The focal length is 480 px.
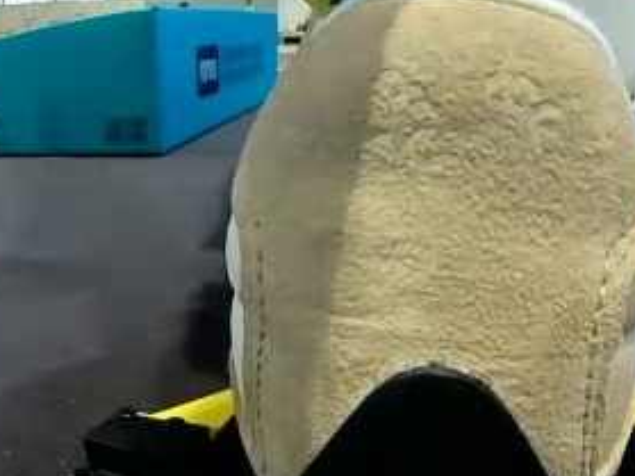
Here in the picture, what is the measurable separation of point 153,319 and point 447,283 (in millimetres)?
171

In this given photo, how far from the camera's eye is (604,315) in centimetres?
5.4

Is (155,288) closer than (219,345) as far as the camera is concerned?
No

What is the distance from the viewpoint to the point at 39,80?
443 mm

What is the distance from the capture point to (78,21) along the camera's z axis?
0.41m

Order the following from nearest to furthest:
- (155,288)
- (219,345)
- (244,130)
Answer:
(219,345)
(155,288)
(244,130)

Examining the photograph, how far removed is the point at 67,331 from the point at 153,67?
296 millimetres

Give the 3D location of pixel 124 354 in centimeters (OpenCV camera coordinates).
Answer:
(-7.9, 4.6, 17.8)

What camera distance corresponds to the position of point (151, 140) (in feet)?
1.44

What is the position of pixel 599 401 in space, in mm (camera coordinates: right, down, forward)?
(37, 23, 55)

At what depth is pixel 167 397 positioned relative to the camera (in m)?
0.16

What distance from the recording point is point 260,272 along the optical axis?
66 mm

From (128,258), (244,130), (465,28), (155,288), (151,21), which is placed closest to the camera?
(465,28)

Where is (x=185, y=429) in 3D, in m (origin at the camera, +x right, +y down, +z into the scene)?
(-0.025, 0.033, 0.079)

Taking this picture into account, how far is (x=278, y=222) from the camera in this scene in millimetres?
63

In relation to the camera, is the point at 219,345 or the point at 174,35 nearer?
the point at 219,345

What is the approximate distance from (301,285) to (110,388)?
0.13 m

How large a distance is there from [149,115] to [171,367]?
322 millimetres

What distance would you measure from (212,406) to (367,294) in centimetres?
5.3

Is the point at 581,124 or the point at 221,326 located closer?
the point at 581,124

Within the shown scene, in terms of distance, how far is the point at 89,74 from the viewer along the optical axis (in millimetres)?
426

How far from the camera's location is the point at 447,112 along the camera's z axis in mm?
53

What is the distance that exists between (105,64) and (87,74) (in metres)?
0.03
